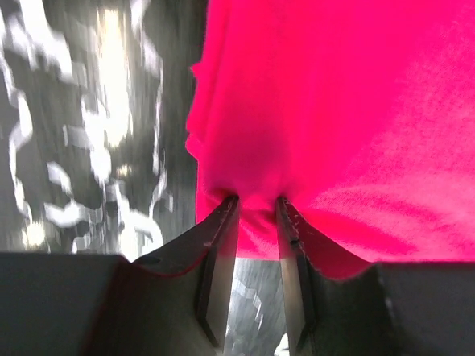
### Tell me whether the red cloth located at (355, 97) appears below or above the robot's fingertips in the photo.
Above.

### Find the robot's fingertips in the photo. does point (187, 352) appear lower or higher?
Lower.

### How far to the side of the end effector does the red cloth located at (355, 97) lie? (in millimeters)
Right 40 millimeters.

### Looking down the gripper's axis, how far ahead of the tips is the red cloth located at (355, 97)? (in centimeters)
Roughly 2 centimeters.

